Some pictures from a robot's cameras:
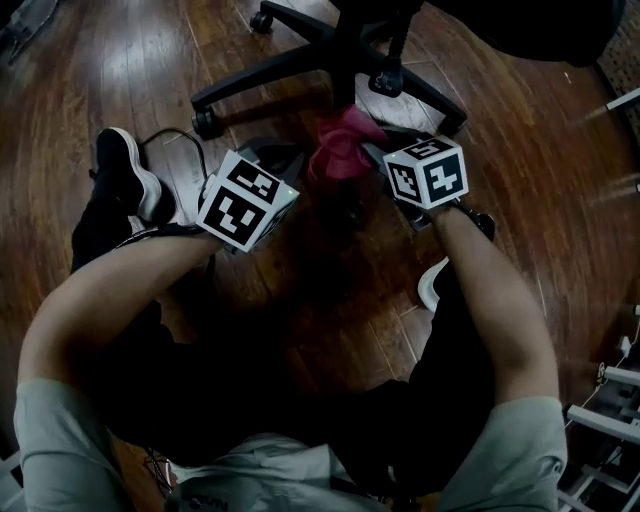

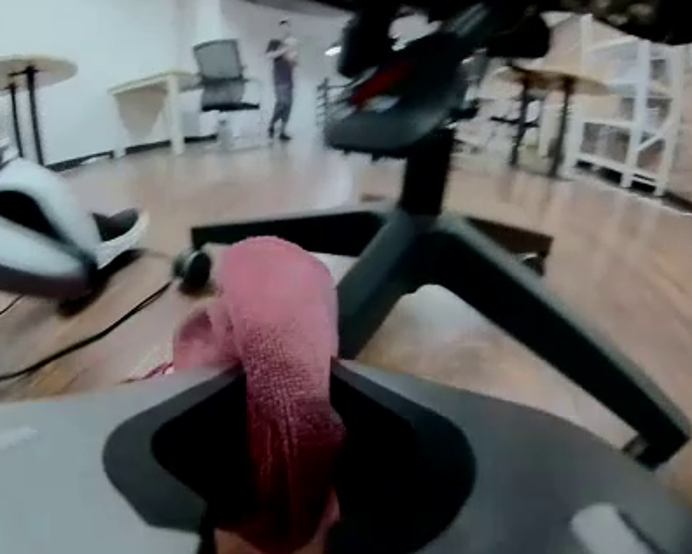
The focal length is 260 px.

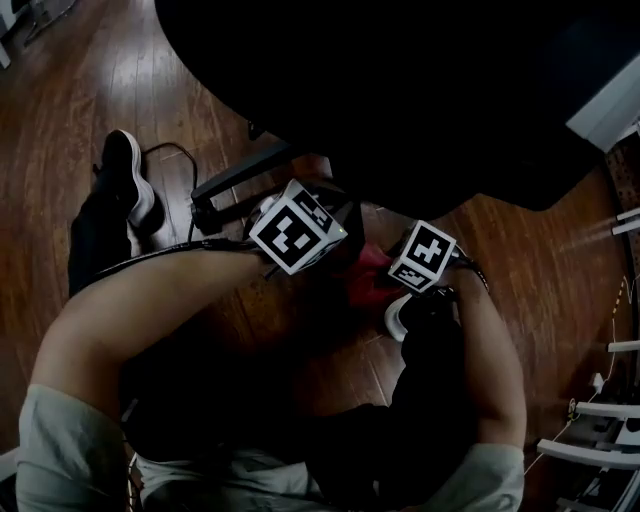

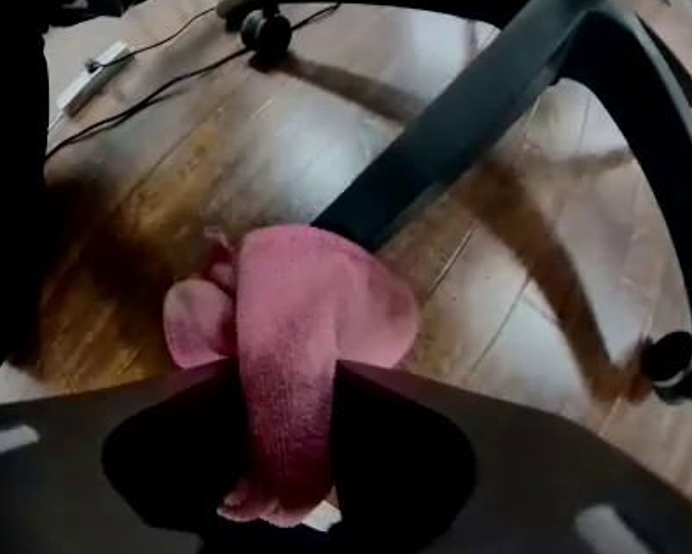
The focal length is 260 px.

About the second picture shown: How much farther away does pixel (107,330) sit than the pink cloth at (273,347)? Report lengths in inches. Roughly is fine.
7 inches

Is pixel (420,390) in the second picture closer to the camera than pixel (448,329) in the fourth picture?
yes

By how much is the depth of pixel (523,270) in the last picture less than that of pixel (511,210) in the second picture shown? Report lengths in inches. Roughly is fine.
26 inches

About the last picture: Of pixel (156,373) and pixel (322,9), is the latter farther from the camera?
yes

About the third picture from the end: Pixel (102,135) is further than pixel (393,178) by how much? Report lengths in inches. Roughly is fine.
16 inches

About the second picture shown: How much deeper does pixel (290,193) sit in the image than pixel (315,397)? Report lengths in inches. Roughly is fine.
32 inches

